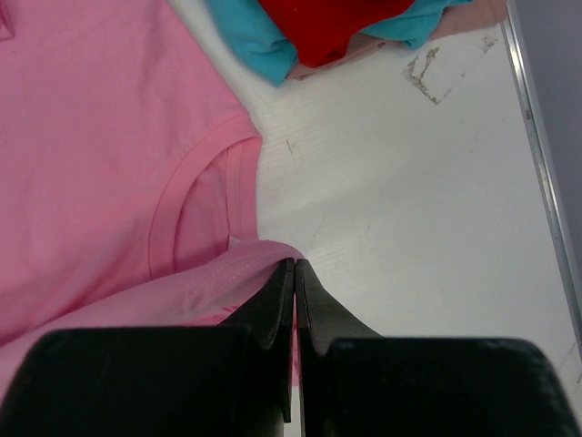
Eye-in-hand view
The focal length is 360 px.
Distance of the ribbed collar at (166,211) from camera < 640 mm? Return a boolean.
true
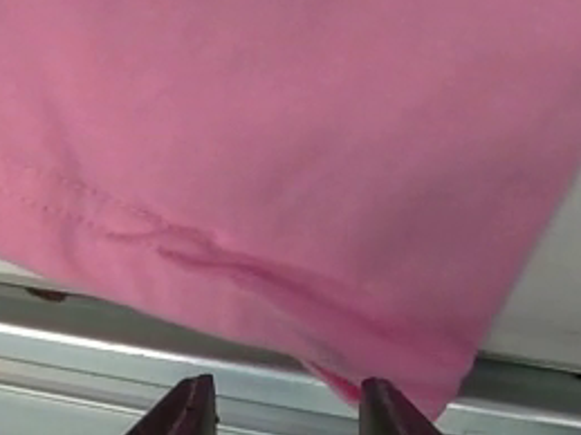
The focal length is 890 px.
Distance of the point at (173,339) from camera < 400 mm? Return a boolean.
true
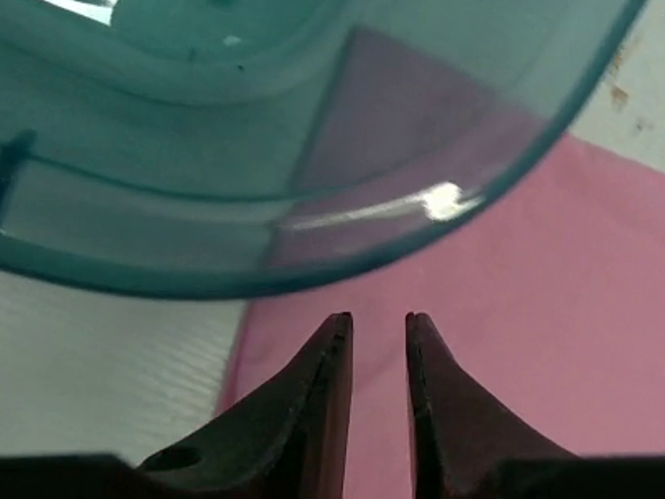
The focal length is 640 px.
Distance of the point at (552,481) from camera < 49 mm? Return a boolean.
true
